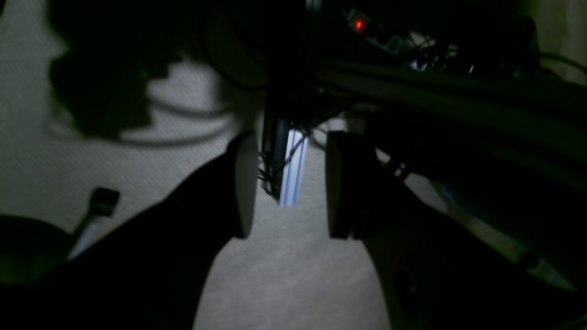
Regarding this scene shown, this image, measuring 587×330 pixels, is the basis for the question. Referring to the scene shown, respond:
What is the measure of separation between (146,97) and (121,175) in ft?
0.630

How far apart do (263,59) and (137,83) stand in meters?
0.263

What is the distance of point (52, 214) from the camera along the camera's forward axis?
0.550 m

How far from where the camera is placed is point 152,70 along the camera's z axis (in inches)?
19.65

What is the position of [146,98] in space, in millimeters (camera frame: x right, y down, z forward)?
(-315, -144, 514)

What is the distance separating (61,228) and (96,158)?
0.197 meters

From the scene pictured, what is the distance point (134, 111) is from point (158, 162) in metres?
0.122

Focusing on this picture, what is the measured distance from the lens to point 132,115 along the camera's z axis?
1.700 feet

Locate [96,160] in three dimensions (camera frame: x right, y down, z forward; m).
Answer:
(-0.437, -0.016, 0.534)

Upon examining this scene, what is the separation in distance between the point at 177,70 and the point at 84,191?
0.344 metres

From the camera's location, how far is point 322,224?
0.726 m

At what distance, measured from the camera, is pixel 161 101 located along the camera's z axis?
1.718 feet

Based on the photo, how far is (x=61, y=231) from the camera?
56.7 cm

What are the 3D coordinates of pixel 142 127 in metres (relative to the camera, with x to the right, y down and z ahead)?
(-0.335, -0.087, 0.533)

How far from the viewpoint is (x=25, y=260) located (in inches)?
21.21

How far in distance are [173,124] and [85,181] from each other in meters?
0.229

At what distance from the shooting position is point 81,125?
49.8 centimetres

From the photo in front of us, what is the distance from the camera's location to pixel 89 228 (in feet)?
1.759
